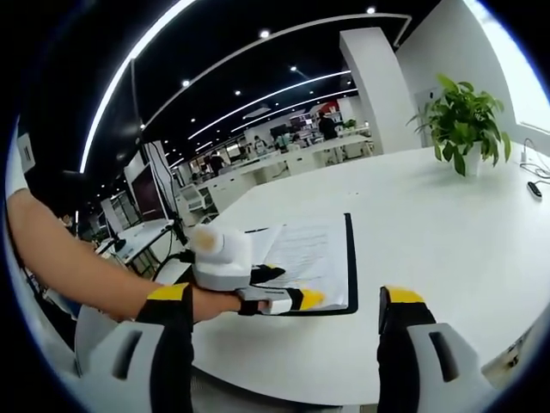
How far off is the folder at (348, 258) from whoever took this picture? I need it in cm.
32.8
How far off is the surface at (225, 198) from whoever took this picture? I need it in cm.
292.3
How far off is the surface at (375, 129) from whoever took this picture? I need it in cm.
233.4
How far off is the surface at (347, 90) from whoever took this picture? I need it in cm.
501.3
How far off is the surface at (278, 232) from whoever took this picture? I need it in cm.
51.1
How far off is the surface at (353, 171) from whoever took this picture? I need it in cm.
86.0
